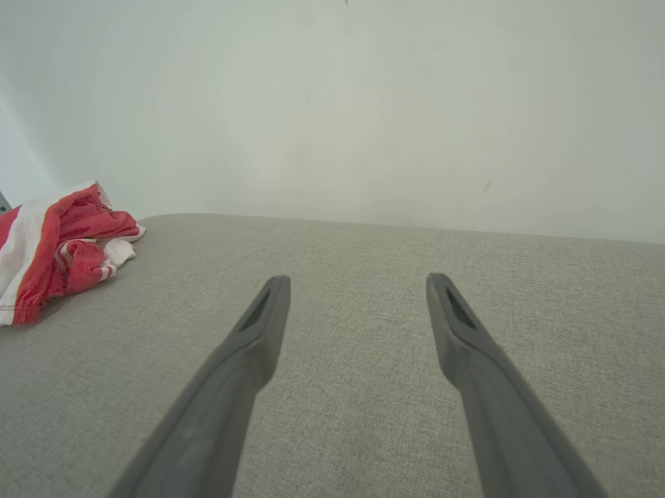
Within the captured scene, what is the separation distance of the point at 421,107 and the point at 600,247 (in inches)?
11.08

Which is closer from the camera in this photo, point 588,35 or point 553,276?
point 553,276

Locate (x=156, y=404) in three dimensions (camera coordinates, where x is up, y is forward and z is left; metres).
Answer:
(-0.098, 0.220, 0.109)

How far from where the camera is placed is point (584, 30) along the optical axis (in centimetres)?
33.0

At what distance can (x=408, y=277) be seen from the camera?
0.282 meters

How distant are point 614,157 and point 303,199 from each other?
0.463 meters

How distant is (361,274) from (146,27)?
1.984 ft

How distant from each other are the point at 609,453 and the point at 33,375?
0.380 metres

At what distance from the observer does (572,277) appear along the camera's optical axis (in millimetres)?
249

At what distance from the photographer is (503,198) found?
1.496ft

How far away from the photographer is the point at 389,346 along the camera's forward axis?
21.9 cm

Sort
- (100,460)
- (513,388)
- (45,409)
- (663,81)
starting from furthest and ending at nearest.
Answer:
1. (663,81)
2. (45,409)
3. (100,460)
4. (513,388)

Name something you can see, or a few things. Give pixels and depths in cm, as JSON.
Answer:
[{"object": "garment", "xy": [16, 259], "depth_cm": 33.4}]

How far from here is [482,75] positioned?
398mm

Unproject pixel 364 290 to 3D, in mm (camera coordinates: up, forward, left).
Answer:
(-34, 275, -26)

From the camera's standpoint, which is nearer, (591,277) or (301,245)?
(591,277)

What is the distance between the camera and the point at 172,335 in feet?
0.894

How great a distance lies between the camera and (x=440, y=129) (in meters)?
0.451
